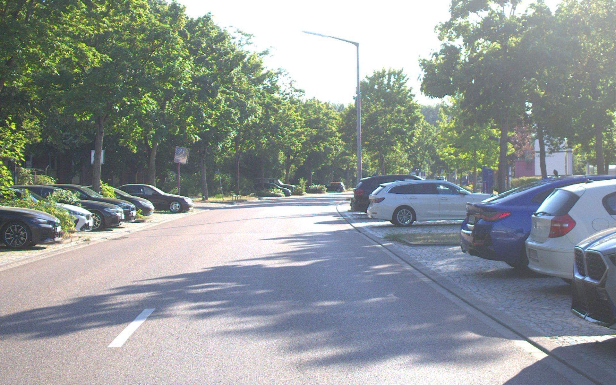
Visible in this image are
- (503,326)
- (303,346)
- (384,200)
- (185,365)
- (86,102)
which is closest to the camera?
(185,365)

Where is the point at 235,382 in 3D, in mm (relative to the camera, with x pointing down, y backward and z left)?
(1451, -8278, 534)

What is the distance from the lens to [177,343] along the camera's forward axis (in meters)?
10.3

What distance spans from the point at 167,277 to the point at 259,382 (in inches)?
376

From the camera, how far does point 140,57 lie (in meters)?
42.7

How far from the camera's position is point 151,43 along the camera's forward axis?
1731 inches

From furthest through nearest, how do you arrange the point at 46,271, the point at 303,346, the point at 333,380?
the point at 46,271 > the point at 303,346 > the point at 333,380

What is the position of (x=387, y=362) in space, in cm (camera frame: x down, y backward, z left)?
(145, -922, -68)

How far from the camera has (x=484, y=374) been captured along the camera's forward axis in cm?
875

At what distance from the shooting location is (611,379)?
27.3 ft

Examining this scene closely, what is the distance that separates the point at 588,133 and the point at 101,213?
16789 mm

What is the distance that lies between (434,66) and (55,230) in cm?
999

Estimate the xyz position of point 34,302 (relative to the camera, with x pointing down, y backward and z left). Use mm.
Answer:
(1477, -14315, 3531)

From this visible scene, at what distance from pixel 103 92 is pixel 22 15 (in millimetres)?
10310

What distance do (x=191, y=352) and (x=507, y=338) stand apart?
312cm

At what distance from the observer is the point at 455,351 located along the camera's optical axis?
994 cm

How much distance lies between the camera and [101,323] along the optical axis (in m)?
11.9

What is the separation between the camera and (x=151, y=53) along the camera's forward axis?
145ft

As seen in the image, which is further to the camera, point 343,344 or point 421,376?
point 343,344

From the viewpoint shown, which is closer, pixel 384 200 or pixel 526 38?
pixel 526 38

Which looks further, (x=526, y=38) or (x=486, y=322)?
(x=526, y=38)

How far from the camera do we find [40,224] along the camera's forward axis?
86.9 ft

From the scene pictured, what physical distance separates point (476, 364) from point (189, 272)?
9.75 meters
